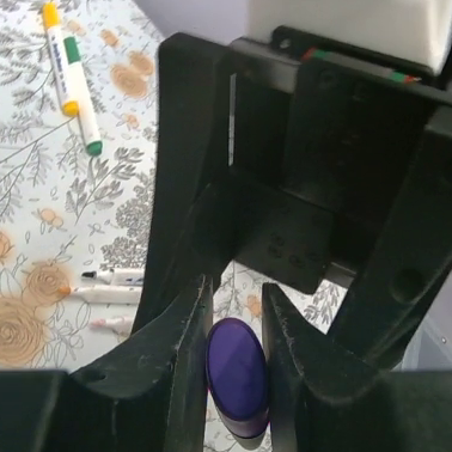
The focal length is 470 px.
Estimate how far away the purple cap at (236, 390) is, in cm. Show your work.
Physical size ~ 2.9 cm
Edge pixels: (236, 319), (236, 437)
Size in pixels = 437 - 319 = 118 px
Distance from the camera = focal length * physical size / size in pixels = 470 * 2.9 / 118 = 11.6 cm
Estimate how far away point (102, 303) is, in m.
0.320
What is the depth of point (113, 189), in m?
0.378
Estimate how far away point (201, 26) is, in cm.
56.8
